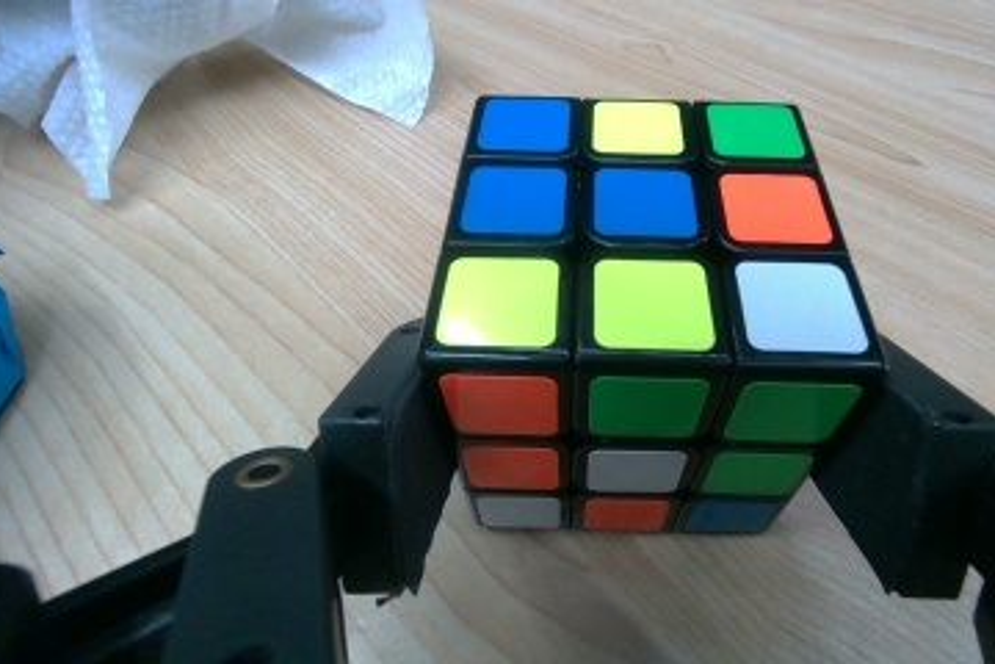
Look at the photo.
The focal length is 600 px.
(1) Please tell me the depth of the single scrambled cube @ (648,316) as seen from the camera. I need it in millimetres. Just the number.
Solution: 71
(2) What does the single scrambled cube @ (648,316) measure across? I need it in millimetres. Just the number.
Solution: 53
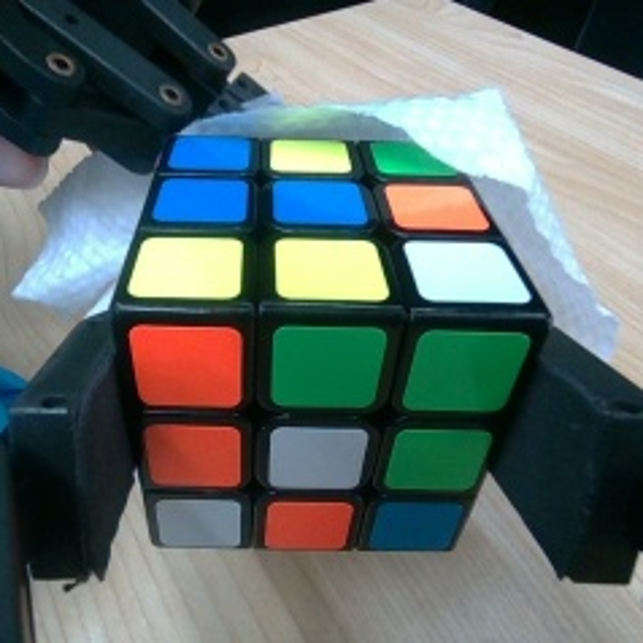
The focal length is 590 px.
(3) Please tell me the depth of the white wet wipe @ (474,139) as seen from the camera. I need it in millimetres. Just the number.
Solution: 96
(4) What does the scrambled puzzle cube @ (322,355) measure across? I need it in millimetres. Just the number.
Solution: 55
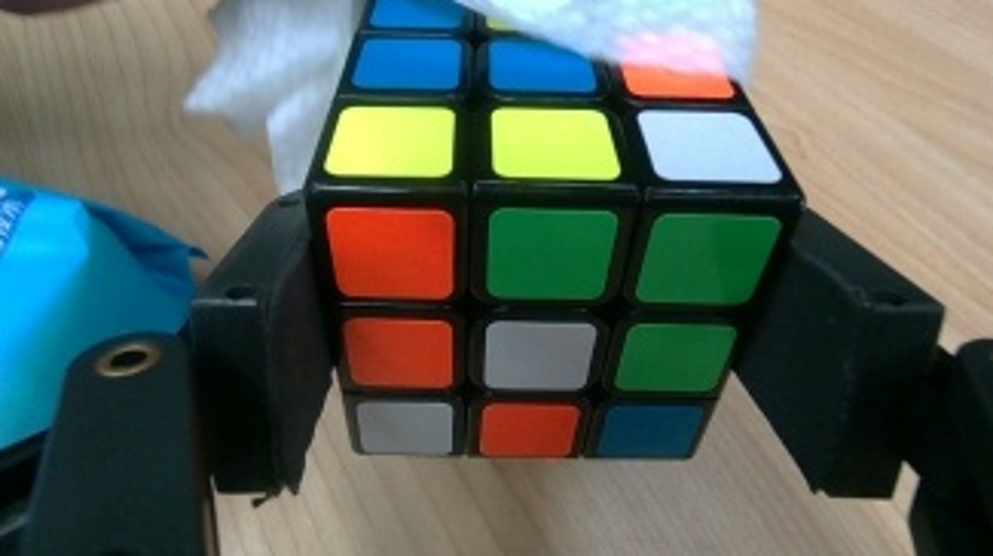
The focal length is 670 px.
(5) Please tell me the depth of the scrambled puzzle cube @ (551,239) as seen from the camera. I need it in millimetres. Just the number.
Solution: 77
